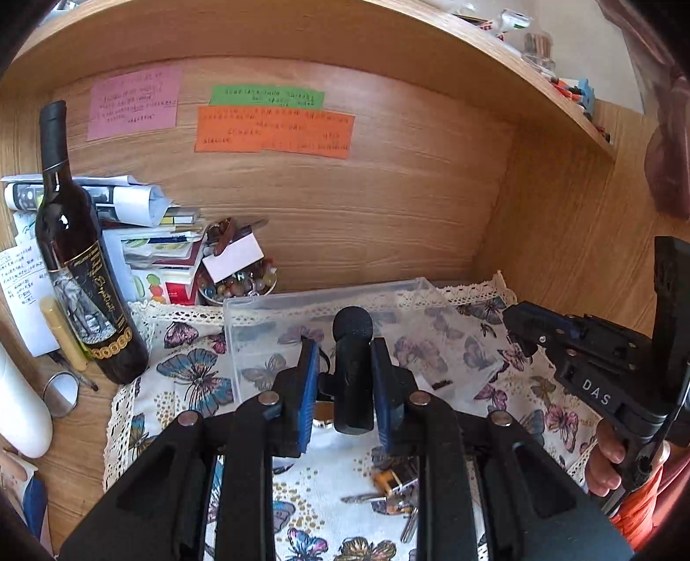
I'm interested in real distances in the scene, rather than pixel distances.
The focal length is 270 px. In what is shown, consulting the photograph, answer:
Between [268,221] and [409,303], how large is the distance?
0.236m

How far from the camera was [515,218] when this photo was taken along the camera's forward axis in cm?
41.6

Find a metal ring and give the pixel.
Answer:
(61, 393)

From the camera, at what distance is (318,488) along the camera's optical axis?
0.179 meters

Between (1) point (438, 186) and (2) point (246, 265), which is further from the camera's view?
(1) point (438, 186)

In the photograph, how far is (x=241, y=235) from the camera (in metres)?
0.303

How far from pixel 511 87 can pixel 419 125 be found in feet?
0.512

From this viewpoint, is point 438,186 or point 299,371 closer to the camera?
point 299,371

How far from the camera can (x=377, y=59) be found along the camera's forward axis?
233 mm

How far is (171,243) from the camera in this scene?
0.767ft

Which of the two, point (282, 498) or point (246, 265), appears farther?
point (246, 265)

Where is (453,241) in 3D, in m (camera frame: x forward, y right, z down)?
(0.486, 0.210, -0.076)

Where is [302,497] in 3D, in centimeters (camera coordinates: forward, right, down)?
(17.0, -3.5, 18.2)

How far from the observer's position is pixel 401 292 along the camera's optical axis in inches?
15.60

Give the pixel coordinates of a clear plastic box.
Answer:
[258,312]

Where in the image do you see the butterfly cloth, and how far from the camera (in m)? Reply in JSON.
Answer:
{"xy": [192, 373], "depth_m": 0.241}

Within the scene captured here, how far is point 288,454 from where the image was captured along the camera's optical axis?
64mm

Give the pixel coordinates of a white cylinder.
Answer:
(17,391)

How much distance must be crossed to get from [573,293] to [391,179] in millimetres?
343

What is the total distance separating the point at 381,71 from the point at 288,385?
1.194 ft

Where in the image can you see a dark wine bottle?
(78,259)

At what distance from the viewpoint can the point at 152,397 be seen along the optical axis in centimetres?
20.5
